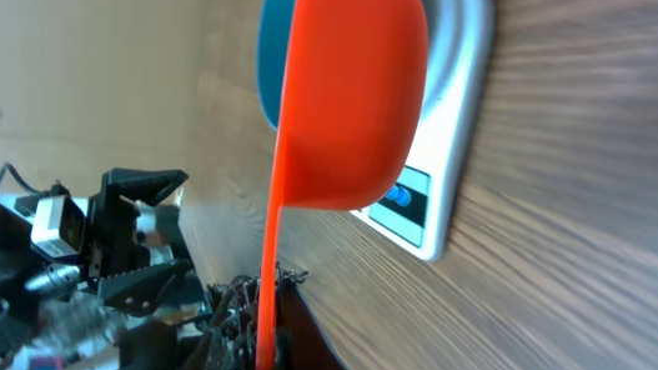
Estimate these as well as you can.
Sideways distance, fingertips to the scale at pixel (408, 215)?
Best guess: 97 mm right.
How far in front of the tool tip does the scale at pixel (408, 215) sit along the gripper's axis, ignoring sideways offset?
The scale at pixel (408, 215): 177 mm.
